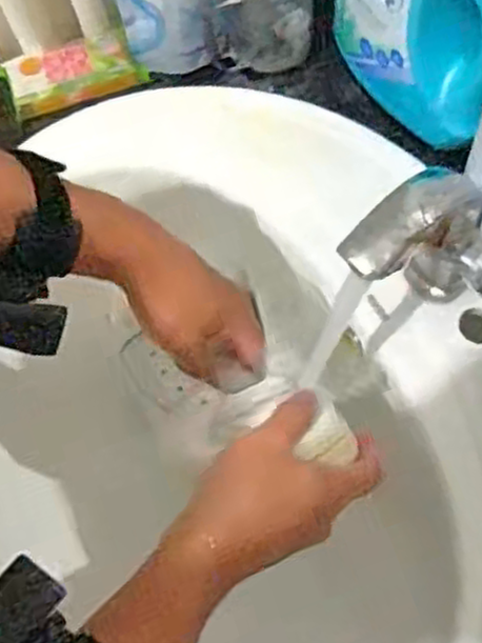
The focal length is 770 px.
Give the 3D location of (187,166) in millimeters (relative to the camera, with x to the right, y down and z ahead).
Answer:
(-43, -127, 634)

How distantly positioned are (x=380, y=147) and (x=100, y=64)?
0.810 feet

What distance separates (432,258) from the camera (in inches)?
20.86

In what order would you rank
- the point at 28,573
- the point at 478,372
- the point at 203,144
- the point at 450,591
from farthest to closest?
the point at 203,144
the point at 478,372
the point at 450,591
the point at 28,573

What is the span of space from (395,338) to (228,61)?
0.29 metres

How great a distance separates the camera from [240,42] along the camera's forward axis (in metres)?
0.64

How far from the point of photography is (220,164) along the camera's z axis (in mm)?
633

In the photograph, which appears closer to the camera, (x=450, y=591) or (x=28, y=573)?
(x=28, y=573)

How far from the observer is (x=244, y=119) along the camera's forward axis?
62.5cm

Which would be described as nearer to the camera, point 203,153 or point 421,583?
point 421,583

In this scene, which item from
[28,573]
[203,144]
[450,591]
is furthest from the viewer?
[203,144]

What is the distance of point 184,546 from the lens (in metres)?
0.40

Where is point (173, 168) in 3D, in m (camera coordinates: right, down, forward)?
(-0.055, -0.126, 0.635)

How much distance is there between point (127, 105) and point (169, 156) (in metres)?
0.06

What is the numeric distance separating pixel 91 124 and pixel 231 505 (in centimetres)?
36.4

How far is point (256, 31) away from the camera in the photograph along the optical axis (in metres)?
0.63

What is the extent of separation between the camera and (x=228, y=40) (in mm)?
640

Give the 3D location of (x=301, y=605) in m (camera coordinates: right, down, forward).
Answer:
(0.040, 0.180, 0.506)

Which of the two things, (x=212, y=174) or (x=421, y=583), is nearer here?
(x=421, y=583)

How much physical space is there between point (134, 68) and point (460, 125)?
0.28 meters

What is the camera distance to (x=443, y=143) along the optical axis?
614mm

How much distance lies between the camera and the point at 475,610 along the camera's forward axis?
475 mm

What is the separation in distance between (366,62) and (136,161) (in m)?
0.21
